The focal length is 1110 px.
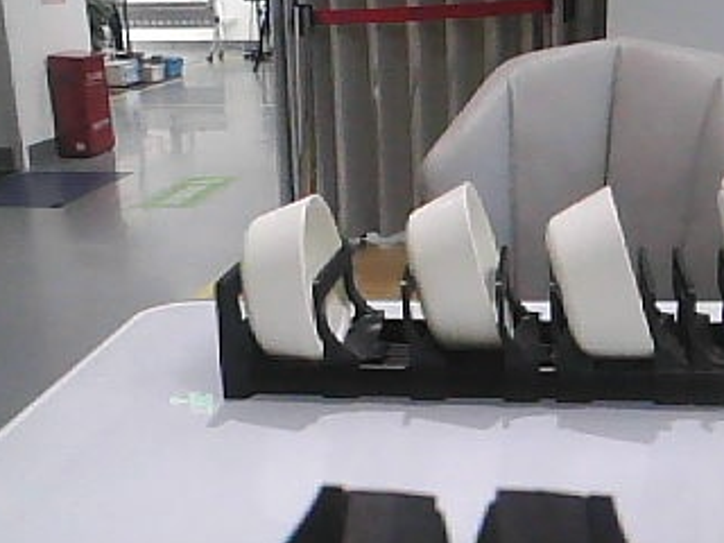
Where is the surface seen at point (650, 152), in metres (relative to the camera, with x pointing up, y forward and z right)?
(0.166, 1.523, 0.401)

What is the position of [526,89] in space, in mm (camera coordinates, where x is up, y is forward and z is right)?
(259, 1576, 234)

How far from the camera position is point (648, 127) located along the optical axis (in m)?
1.53

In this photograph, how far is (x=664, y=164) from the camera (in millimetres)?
1506

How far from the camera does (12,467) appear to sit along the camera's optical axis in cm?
65.0

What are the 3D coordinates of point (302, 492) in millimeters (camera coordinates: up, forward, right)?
(-119, 599, -32)

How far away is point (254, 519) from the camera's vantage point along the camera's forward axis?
570 millimetres

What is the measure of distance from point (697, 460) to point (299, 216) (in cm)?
29.9

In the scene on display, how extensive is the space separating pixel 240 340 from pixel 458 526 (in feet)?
0.77

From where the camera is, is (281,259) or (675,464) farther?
(281,259)

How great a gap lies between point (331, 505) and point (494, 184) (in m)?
1.46

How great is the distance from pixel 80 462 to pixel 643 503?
12.54 inches

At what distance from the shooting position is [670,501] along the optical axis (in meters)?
0.56

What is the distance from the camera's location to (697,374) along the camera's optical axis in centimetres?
67.5

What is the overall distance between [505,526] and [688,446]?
557 mm

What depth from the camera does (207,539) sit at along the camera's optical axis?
0.55m

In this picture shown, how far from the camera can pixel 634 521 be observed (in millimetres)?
545

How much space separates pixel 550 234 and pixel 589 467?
0.543 ft

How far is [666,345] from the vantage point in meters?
0.72
